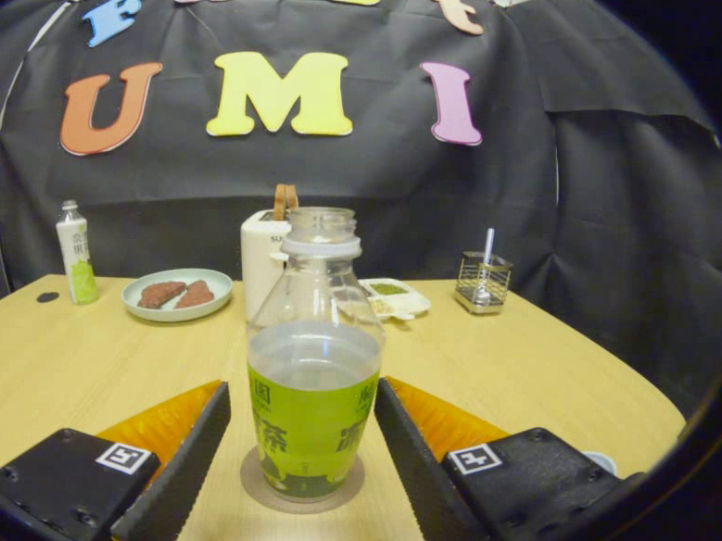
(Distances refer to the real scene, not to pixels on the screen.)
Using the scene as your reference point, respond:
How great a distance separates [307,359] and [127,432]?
84 mm

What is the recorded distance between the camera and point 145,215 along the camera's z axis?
0.532 m

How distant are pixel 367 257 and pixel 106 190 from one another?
2.192 ft

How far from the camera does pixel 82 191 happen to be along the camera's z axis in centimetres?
45.4

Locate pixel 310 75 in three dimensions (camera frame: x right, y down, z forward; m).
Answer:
(-0.089, -0.536, 0.559)

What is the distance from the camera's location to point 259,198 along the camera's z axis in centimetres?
60.2

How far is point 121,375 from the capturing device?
0.775ft

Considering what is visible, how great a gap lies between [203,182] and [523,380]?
2.366ft

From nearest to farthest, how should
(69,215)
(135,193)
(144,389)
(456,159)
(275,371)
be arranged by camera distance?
(275,371), (144,389), (69,215), (135,193), (456,159)

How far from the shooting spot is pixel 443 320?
496 millimetres

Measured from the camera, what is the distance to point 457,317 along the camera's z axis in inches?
20.28

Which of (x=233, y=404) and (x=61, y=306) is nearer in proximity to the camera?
(x=233, y=404)

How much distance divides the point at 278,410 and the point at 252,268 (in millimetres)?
301

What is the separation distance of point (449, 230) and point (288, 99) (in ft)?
1.789

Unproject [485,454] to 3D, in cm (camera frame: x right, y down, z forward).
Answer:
(4.6, 6.9, 7.4)

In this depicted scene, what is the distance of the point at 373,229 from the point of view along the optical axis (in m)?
0.700

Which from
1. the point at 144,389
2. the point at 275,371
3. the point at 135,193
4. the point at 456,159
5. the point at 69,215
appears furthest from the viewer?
the point at 456,159

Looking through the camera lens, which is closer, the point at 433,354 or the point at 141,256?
the point at 433,354

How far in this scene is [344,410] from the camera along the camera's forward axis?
0.394 feet

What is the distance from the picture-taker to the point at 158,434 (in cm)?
7.8

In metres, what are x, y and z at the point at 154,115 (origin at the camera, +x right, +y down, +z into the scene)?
(-0.456, -0.425, 0.475)

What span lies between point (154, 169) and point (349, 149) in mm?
454

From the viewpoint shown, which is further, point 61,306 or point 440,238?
point 440,238
